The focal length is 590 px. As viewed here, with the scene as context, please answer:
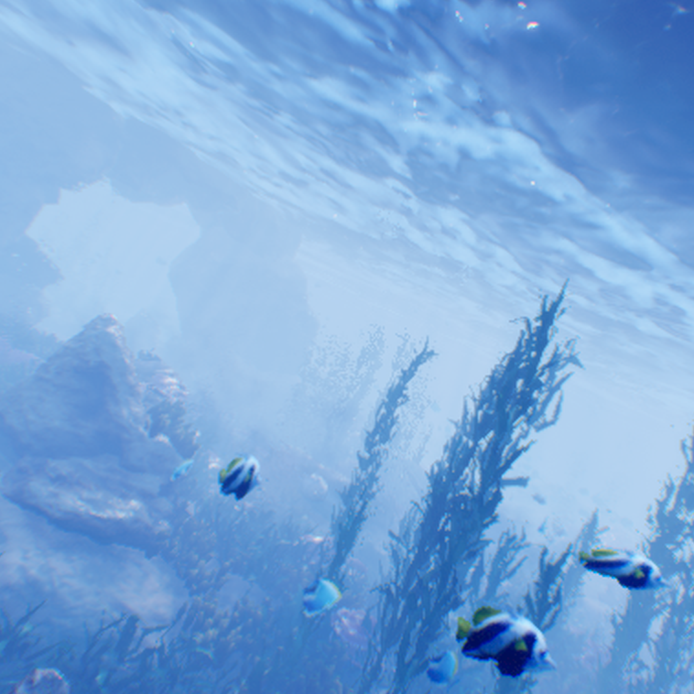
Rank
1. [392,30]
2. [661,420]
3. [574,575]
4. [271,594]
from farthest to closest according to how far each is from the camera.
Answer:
[661,420] → [574,575] → [271,594] → [392,30]

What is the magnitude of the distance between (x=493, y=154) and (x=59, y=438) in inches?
509

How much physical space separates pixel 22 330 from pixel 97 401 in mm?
11178

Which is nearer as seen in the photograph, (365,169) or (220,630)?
(220,630)

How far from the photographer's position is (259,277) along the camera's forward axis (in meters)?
38.7

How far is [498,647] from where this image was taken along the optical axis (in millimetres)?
4221

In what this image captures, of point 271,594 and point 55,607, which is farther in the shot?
point 271,594

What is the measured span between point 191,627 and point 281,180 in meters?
21.6

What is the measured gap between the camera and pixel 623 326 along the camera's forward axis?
89.2 feet

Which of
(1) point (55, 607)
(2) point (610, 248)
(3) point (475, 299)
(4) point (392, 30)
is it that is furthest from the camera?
(3) point (475, 299)

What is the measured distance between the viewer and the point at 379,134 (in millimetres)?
17275

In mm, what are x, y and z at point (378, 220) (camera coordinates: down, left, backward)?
(-6139, -1654, -28188)

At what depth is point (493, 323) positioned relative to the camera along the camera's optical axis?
44855mm

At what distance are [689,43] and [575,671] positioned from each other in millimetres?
13657

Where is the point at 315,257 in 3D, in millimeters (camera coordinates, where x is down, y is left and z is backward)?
(-8055, 2462, -52591)

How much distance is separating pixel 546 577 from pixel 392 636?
9.44 feet

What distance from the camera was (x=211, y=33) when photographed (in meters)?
15.8

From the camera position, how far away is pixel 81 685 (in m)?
9.59

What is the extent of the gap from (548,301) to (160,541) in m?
22.2

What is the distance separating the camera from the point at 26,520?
483 inches

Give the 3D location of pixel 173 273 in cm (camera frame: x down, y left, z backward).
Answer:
(-505, 1156, -4131)

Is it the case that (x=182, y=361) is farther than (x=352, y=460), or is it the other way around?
(x=182, y=361)

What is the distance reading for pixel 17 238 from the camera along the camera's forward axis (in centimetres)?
2909
